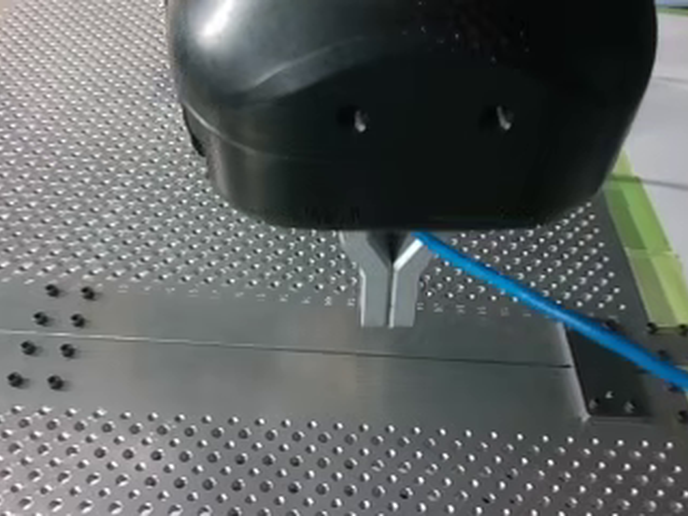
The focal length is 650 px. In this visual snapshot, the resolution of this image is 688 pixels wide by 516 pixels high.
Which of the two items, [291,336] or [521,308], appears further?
[521,308]

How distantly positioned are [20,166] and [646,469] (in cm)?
63.7

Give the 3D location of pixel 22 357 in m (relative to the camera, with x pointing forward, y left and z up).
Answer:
(0.514, 0.254, -0.079)

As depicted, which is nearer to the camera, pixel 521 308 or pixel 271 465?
pixel 271 465

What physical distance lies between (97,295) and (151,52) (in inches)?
15.76

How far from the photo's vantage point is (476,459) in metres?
0.49

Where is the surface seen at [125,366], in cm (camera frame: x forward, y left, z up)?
(51.6, 17.3, -8.6)

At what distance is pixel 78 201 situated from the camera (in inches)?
25.22

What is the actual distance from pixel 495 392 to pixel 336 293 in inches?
6.37

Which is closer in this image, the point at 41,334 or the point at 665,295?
the point at 41,334

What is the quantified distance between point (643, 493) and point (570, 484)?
0.05 meters

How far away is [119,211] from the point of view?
636 mm

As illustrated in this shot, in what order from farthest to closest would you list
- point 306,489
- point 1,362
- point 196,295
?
point 196,295 > point 1,362 > point 306,489

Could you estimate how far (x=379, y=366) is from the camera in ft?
1.76

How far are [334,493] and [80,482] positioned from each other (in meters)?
0.18

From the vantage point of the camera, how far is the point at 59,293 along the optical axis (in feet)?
1.84

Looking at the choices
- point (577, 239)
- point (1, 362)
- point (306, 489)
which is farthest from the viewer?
point (577, 239)

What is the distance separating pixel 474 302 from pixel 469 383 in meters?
0.09

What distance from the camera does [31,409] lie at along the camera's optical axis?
484 mm

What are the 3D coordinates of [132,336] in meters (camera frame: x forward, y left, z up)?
(0.536, 0.174, -0.065)

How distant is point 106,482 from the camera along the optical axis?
17.74 inches

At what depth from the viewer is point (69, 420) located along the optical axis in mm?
481

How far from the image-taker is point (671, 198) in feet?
2.37
